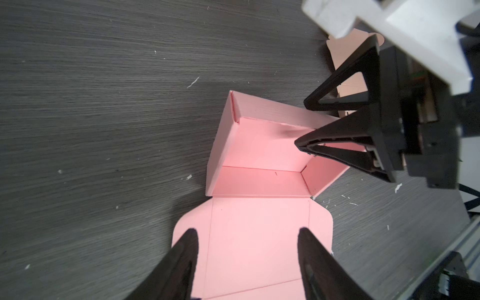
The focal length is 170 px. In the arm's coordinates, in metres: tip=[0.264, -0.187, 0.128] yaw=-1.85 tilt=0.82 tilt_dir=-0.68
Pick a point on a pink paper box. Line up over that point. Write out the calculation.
Pink paper box: pixel (264, 178)
Going straight down, the gripper lands at: (206, 217)
Offset right in the image: about 0.069 m
Offset up in the image: about 0.042 m
Image right, in the arm's axes = (cos(yaw), sin(yaw)) = (cos(-1.85), sin(-1.85)) = (-0.276, -0.961)
Image up, in the arm's axes = (-sin(yaw), cos(yaw)) = (0.961, -0.276)
Move = offset right * image right + offset up * image up = 0.069 * (-0.276, -0.961) + 0.042 * (0.961, -0.276) = (0.021, -0.078) m
Target = tip + move = (0.264, -0.187) + (0.021, -0.078) = (0.285, -0.265) m
Distance to move = sqrt(0.021^2 + (-0.078)^2) = 0.081 m
Already lined up (within 0.02 m)? 0.081 >= 0.02, so no
